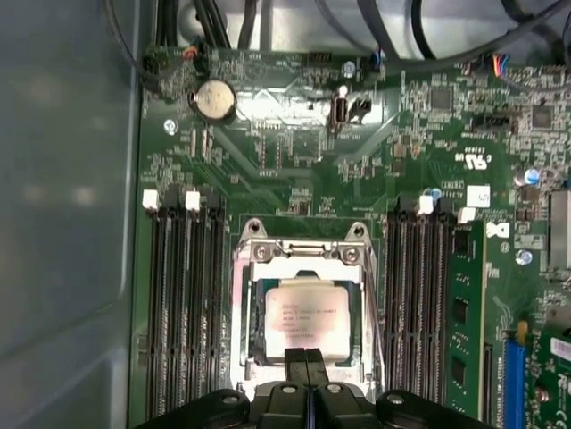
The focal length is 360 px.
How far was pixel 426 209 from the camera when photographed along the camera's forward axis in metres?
0.17

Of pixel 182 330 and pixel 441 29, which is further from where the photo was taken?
pixel 441 29

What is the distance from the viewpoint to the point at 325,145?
0.19 m

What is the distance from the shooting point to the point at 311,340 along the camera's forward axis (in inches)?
6.88

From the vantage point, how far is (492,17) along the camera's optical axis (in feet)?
0.69

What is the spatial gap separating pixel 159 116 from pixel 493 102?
0.18 meters

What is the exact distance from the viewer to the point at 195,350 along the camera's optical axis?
18.4cm

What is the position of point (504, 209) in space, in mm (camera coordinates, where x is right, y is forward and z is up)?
(122, 194, 5)

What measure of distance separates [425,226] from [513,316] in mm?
72

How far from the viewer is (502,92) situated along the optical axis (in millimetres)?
195

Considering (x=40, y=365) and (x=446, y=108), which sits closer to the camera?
(x=40, y=365)

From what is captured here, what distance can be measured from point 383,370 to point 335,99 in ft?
0.47

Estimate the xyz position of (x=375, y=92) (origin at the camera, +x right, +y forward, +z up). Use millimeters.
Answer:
(50, 193, 69)

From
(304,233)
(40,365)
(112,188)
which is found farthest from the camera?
(304,233)

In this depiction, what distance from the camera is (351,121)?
192 mm

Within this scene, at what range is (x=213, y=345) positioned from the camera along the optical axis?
0.605 feet

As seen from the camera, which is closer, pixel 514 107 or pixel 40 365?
pixel 40 365

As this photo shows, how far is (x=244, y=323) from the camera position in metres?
0.18

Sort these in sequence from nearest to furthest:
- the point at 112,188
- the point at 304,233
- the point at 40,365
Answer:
the point at 40,365, the point at 112,188, the point at 304,233

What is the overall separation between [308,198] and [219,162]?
51mm

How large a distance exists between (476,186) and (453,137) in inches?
1.17

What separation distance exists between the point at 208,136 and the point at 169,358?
0.388 feet

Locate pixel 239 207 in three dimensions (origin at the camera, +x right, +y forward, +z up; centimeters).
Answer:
(-2.3, 18.9, 0.5)
